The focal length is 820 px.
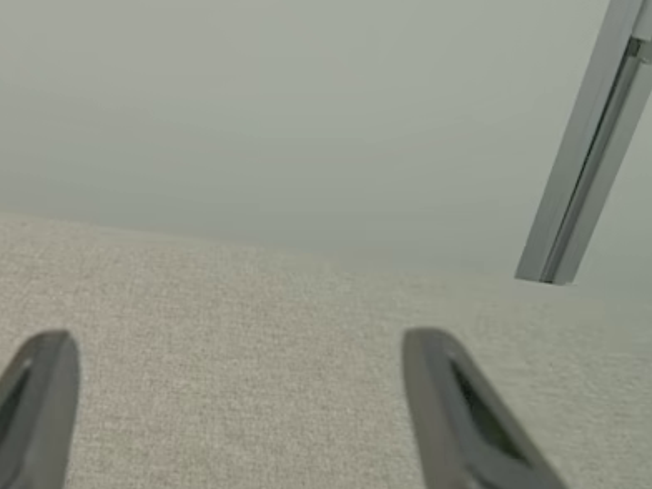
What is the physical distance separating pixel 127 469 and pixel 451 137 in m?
0.562

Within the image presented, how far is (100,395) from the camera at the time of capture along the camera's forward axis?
0.309 m

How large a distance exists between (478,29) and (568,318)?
0.358 metres

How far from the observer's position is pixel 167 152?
0.754m

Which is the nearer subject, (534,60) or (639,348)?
(639,348)

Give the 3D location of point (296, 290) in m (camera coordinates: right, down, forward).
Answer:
(-0.016, 0.025, 0.429)

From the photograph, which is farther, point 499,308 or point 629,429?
point 499,308

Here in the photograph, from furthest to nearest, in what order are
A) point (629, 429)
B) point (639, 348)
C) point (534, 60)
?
1. point (534, 60)
2. point (639, 348)
3. point (629, 429)

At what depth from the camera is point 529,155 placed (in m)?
0.790

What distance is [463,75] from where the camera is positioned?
0.750 meters

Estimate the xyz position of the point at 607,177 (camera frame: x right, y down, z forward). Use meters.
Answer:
(0.271, -0.064, 0.815)

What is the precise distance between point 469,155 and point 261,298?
421 mm

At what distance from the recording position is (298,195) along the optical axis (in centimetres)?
78.2

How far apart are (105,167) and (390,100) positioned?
27.0 centimetres

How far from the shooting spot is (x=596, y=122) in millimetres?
789

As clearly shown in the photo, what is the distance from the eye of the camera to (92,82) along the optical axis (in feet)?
2.360

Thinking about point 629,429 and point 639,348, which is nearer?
point 629,429

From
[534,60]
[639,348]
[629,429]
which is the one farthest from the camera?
[534,60]

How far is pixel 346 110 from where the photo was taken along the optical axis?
29.65 inches

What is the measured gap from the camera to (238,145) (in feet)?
2.484

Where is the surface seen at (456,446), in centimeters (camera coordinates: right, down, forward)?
(1.3, 2.1, 8.2)

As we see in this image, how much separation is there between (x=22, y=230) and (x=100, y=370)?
0.562ft

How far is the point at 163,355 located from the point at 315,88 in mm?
442
